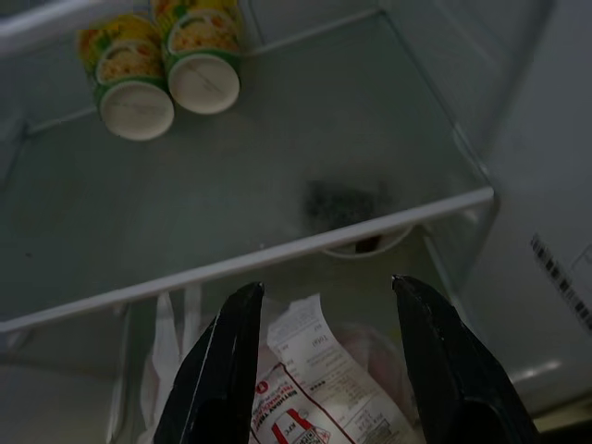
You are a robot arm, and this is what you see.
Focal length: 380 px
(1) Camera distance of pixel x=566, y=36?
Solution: about 16.2 cm
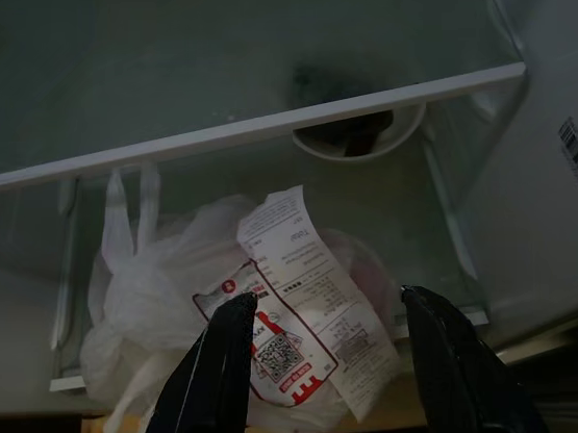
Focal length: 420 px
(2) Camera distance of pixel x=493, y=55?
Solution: about 24.8 cm
